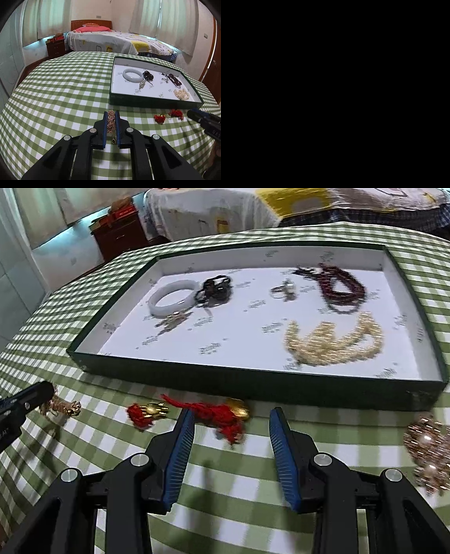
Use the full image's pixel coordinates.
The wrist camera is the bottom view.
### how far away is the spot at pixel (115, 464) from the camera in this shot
0.159 metres.

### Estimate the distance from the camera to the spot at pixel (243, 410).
0.159 metres.

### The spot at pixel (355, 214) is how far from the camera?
0.534 metres.

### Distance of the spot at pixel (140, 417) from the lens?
0.171 metres.

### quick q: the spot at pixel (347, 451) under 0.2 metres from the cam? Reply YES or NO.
YES.

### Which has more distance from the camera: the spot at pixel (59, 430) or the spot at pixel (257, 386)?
The spot at pixel (59, 430).

